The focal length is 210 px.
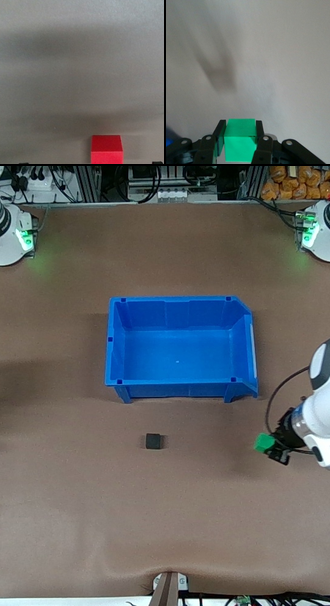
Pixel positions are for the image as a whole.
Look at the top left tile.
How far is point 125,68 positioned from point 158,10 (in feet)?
0.227

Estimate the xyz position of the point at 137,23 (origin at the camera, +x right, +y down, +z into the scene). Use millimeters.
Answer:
(57, -60, 212)

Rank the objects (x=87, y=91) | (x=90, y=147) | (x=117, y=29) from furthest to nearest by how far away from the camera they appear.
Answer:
(x=90, y=147) → (x=87, y=91) → (x=117, y=29)

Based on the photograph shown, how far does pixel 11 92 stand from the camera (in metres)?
0.245

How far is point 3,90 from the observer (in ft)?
0.803

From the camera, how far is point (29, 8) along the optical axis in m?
0.217

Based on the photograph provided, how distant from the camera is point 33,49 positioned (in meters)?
0.229

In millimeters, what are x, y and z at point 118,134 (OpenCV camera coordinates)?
(45, 65, 251)

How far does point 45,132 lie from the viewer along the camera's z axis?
25.7 cm

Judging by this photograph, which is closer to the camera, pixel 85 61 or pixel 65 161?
pixel 85 61

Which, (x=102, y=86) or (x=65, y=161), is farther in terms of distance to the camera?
(x=65, y=161)

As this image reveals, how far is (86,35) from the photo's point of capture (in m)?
0.220

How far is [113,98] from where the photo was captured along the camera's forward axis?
0.780ft

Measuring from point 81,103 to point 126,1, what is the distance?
121mm

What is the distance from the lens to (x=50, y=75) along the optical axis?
0.773 ft

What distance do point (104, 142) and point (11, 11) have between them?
17.3 cm

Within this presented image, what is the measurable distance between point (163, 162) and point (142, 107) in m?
0.085
